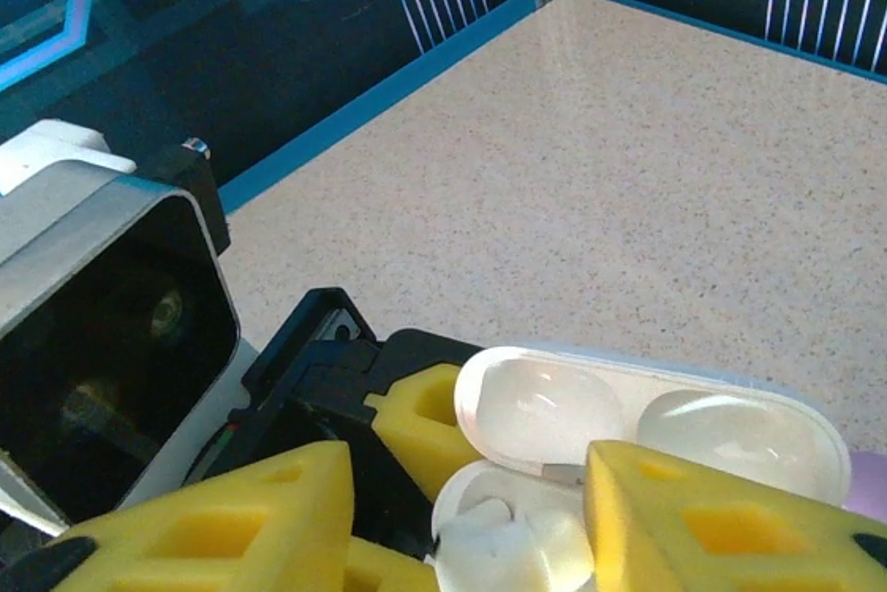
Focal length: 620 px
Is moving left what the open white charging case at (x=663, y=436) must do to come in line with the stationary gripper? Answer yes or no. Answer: yes
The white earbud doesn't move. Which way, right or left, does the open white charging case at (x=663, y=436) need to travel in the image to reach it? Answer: left
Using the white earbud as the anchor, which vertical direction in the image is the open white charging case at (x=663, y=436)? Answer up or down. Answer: up
